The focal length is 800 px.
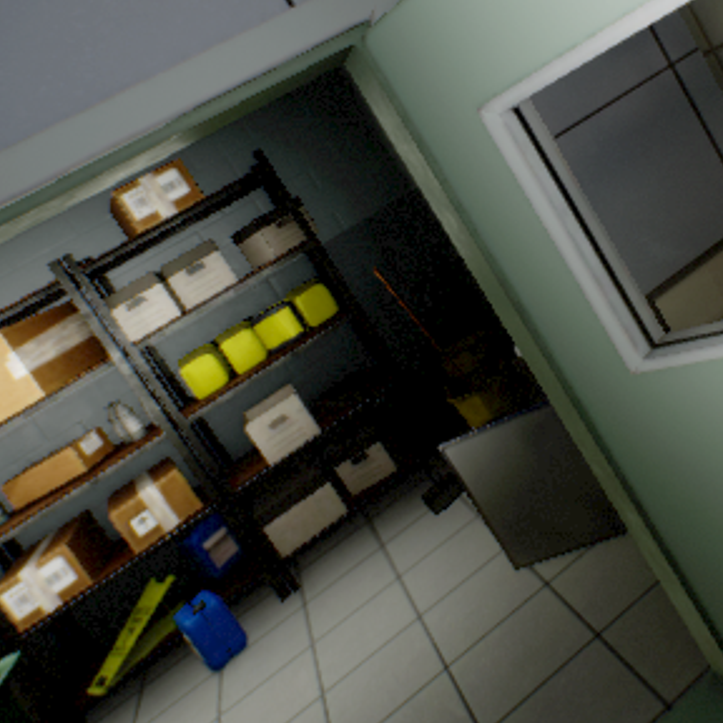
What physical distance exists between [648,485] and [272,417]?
3204 mm

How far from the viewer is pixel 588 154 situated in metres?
1.97

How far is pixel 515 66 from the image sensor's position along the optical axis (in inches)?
58.6

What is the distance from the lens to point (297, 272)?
5625 mm

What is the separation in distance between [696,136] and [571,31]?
2.76 feet

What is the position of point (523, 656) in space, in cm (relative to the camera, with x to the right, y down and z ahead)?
(62, 107, 312)

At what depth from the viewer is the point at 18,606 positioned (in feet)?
16.1

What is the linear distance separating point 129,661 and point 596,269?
417 cm

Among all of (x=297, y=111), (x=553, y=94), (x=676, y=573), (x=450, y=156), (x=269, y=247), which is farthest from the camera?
(x=297, y=111)

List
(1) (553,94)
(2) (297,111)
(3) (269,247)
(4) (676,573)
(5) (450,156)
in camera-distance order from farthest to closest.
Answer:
(2) (297,111) > (3) (269,247) > (4) (676,573) > (1) (553,94) > (5) (450,156)

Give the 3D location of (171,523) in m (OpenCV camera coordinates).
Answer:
(-0.98, 0.84, 4.99)

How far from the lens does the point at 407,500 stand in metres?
5.24

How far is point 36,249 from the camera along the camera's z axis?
5.41m

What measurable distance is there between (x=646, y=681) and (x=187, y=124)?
2.13 m

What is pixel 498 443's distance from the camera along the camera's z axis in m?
3.22

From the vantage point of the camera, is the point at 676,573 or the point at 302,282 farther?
the point at 302,282

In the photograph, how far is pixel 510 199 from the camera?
1.71 metres

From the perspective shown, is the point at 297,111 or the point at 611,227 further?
the point at 297,111

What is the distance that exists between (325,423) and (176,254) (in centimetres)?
150

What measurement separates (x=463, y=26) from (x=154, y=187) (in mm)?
3472

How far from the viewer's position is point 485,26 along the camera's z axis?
4.88 ft

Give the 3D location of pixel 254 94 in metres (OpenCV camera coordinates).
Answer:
(-0.23, -0.62, 1.84)

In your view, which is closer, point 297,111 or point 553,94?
point 553,94
